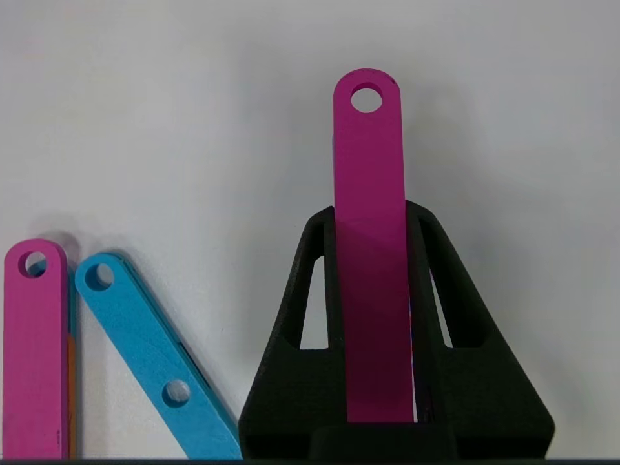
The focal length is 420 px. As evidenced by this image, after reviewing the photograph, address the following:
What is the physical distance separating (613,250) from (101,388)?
0.693 ft

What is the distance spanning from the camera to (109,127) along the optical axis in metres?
0.169

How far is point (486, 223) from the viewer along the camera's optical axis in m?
0.167

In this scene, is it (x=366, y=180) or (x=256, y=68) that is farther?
(x=256, y=68)

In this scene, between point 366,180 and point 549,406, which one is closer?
point 366,180

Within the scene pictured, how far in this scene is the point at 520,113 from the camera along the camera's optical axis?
0.171 metres

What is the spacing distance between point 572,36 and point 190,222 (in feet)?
0.587

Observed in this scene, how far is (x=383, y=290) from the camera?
11.7cm

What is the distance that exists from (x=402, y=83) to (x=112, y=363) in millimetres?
158

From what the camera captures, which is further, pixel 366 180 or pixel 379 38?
pixel 379 38

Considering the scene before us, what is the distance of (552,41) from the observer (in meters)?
0.174

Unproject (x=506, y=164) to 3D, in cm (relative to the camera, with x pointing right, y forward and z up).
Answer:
(8.1, 17.0, 2.8)

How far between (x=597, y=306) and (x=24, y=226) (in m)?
0.229

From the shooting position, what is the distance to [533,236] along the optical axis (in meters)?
0.167

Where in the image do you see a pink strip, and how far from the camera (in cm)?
(369, 245), 11.9 cm

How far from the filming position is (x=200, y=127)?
0.555 ft

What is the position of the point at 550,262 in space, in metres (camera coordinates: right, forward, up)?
(0.099, 0.166, -0.012)

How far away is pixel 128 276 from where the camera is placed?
0.515 feet
